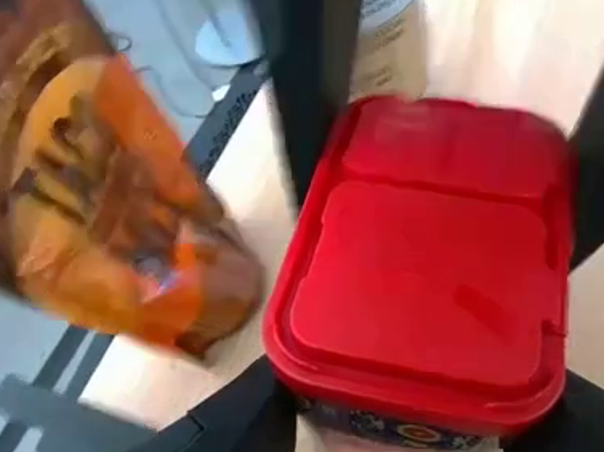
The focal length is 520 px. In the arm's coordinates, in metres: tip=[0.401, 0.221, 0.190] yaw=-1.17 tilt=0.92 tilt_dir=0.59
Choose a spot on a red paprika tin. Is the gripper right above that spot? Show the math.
Red paprika tin: pixel (415, 321)
Spot straight below the gripper: (401, 371)
Error right in the image ≈ 0.008 m
Error up in the image ≈ -0.005 m, ignoring height (the point only appears above the landing spot because of the viewpoint)
Image right, in the arm's axes = (cos(yaw), sin(yaw)) = (cos(-1.17), sin(-1.17)) = (0.390, -0.921)
Image up, in the arm's axes = (-sin(yaw), cos(yaw)) = (0.921, 0.390)
Move = error right * image right + error up * image up = 0.008 * (0.390, -0.921) + (-0.005) * (0.921, 0.390) = (-0.001, -0.009) m
Target = tip + move = (0.401, 0.221) + (-0.001, -0.009) = (0.400, 0.212) m
Distance to move = sqrt((-0.001)^2 + (-0.009)^2) = 0.009 m
Lined up (within 0.02 m)? 0.009 < 0.02, so yes
